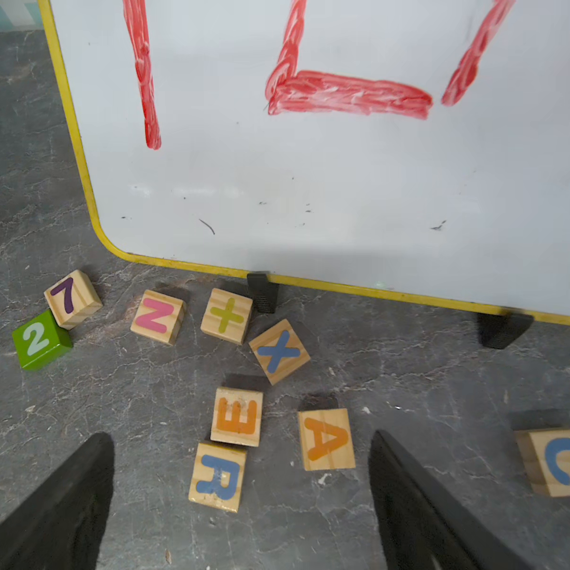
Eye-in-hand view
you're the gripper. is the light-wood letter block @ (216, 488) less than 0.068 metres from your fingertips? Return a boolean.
false
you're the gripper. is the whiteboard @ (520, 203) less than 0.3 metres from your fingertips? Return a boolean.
true
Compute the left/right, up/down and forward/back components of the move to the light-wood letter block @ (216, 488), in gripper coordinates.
left by 0.016 metres, down by 0.098 metres, forward by 0.052 metres
